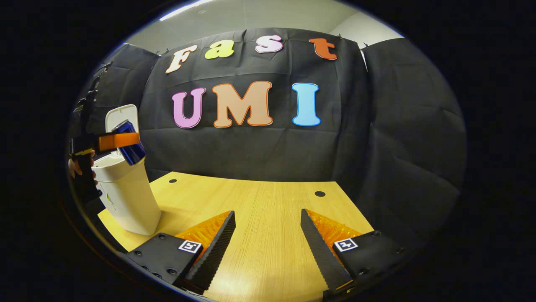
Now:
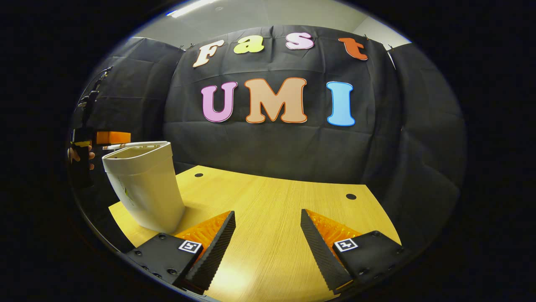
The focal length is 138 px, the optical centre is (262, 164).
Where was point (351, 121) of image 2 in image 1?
[317, 121]
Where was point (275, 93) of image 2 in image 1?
[241, 97]
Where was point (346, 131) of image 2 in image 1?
[312, 131]
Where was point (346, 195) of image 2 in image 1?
[315, 193]
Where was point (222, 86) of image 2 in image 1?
[192, 92]
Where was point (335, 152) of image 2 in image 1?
[301, 152]
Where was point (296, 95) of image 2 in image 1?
[261, 98]
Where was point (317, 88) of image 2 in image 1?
[283, 90]
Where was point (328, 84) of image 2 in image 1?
[294, 85]
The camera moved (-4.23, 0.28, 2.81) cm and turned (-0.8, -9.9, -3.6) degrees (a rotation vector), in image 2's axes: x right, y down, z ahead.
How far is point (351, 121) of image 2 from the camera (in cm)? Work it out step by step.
In image 1: (317, 121)
Lens distortion: too large to triangulate
Depth: about 58.5 cm
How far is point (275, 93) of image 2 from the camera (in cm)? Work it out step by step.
In image 1: (241, 97)
Lens distortion: too large to triangulate
Depth: about 66.3 cm
